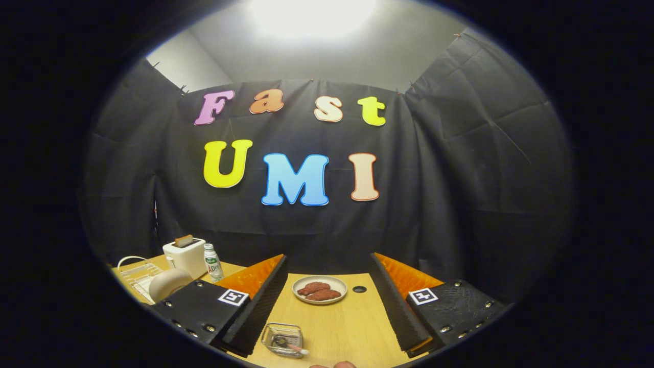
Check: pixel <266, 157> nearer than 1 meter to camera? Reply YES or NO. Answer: YES
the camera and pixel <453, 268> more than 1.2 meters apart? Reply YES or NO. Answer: NO
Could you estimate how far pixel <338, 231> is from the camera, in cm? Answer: 86.4 centimeters
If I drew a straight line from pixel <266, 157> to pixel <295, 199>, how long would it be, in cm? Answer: 29.6 centimeters
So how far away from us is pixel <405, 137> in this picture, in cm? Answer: 93.9 centimeters
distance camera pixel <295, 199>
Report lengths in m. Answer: 0.839 meters
